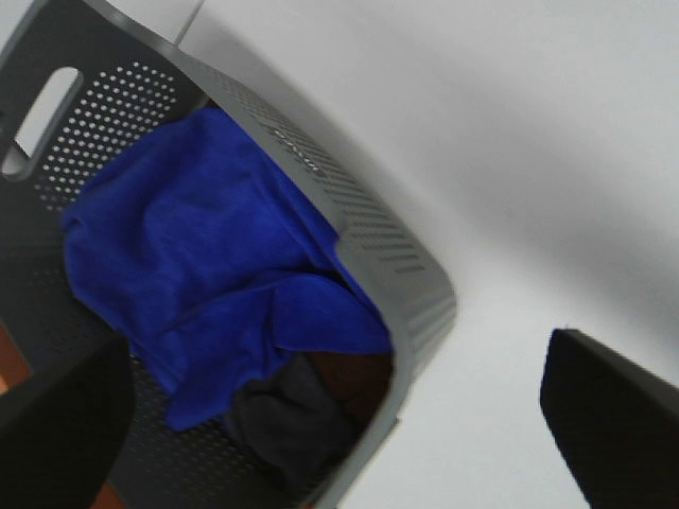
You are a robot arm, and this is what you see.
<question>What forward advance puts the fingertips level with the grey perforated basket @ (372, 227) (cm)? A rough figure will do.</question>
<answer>25cm.</answer>
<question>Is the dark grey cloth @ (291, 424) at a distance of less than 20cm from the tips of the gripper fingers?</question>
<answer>No.</answer>
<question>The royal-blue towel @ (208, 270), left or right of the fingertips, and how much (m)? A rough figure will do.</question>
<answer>0.11m to the left.</answer>
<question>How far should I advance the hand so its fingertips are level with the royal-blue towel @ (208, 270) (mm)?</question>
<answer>317mm.</answer>
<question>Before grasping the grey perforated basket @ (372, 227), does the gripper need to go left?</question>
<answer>No.</answer>
